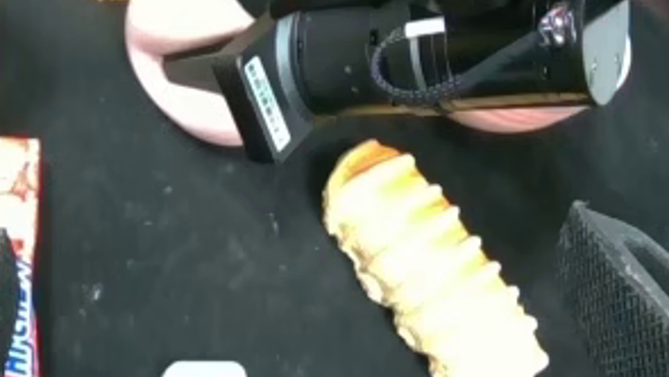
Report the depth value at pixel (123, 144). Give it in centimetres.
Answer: 35.3 centimetres
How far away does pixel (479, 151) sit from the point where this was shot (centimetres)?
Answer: 46.7 centimetres
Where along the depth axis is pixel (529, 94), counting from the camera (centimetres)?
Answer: 27.9 centimetres
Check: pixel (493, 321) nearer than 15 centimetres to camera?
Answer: no
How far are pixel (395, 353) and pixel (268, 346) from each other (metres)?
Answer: 0.067 metres
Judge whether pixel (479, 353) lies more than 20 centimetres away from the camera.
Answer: yes
